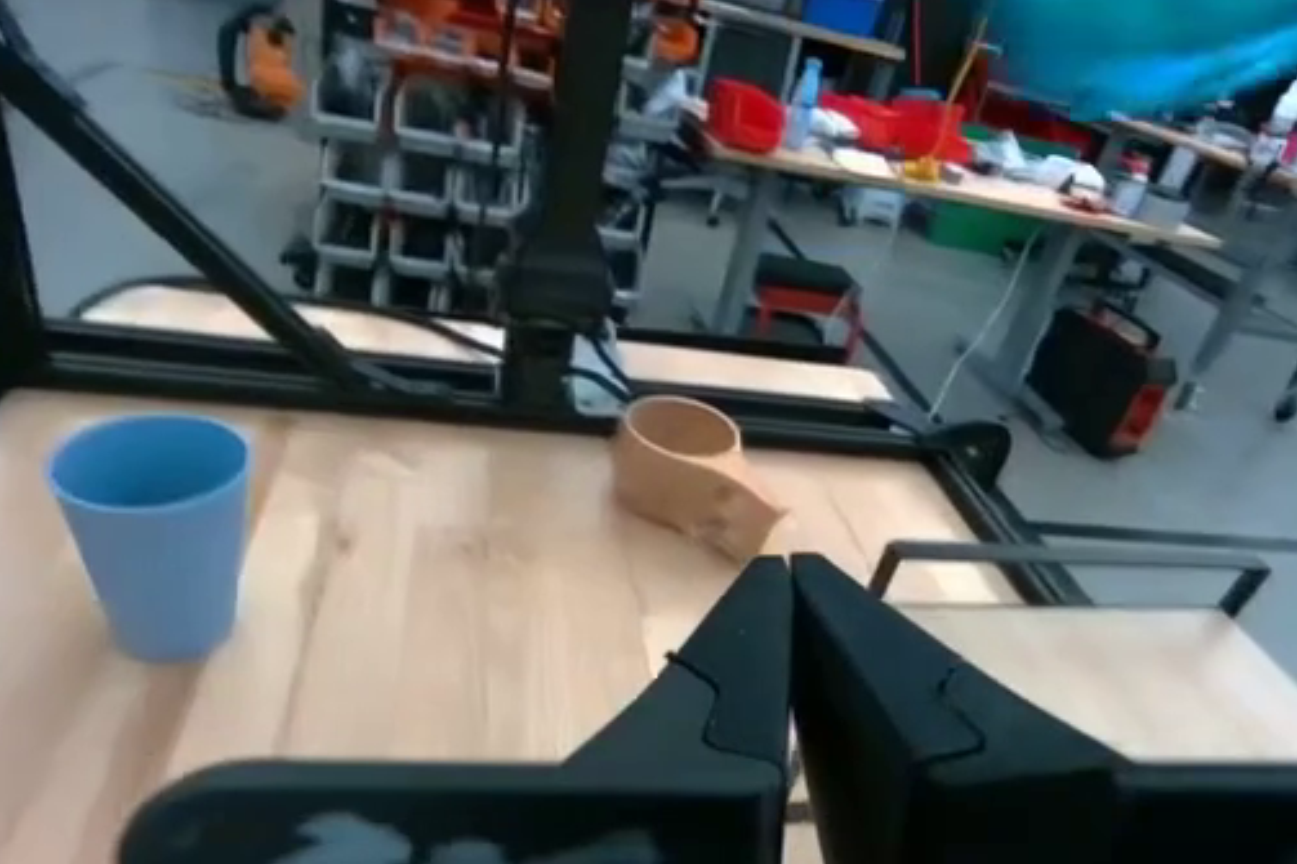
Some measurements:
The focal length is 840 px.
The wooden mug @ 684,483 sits fifty-eight centimetres from the camera.
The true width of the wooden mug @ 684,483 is nine centimetres.
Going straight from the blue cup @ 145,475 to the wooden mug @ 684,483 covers thirty-one centimetres.
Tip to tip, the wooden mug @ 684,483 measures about thirteen centimetres.
